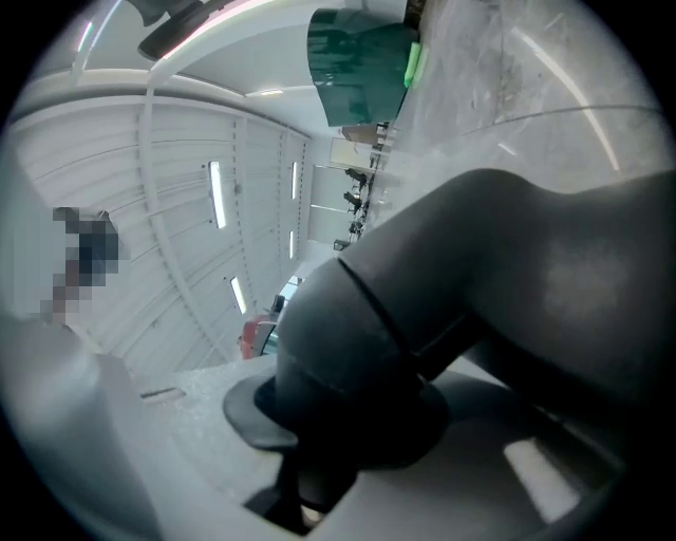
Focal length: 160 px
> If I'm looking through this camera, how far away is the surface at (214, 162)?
approximately 1.86 meters
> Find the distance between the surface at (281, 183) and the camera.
approximately 4.59 meters
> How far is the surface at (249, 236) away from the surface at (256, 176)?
approximately 1.56 meters
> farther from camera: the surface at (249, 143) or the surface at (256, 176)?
the surface at (256, 176)
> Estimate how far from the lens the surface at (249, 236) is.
approximately 3.84 meters
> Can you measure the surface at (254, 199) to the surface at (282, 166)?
approximately 1.58 meters
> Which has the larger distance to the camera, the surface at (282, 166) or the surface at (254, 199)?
the surface at (282, 166)
